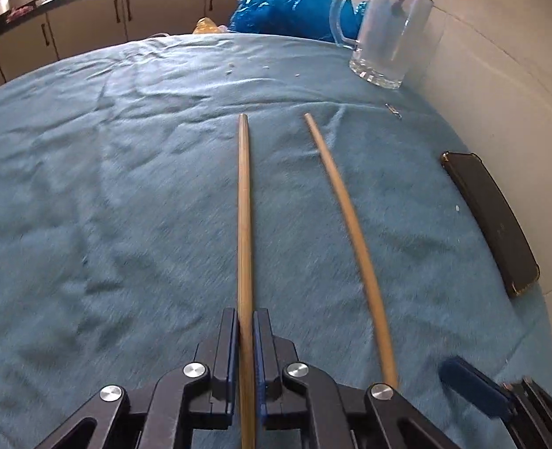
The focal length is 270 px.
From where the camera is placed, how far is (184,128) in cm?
19.1

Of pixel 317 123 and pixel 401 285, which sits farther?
pixel 317 123

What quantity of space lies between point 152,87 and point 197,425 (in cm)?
27.1

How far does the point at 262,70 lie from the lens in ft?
0.88

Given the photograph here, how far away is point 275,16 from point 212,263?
591mm

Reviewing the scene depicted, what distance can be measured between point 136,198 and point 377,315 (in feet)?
0.52

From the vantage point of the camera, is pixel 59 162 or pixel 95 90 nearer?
pixel 59 162

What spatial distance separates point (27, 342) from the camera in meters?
0.09

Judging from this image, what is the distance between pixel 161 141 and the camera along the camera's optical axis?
180 millimetres

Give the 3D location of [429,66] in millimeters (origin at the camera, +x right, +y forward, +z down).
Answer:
(311, 405, -314)

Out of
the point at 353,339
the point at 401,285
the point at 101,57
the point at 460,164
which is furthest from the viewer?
the point at 101,57

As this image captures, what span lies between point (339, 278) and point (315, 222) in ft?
0.12

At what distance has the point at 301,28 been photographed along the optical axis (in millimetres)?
474

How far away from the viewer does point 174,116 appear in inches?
7.78

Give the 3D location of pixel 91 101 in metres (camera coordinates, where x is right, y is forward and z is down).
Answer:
(-0.174, 0.199, -0.126)

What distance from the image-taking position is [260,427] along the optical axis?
9.8 centimetres

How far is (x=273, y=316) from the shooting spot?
129 millimetres

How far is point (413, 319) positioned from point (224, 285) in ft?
0.38

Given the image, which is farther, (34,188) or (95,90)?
(95,90)

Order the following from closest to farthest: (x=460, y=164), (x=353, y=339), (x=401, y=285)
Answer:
(x=353, y=339) → (x=401, y=285) → (x=460, y=164)

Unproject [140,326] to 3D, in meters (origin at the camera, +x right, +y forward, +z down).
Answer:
(-0.065, 0.112, 0.049)

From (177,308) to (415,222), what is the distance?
0.17 metres

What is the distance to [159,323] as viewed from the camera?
11.5 cm
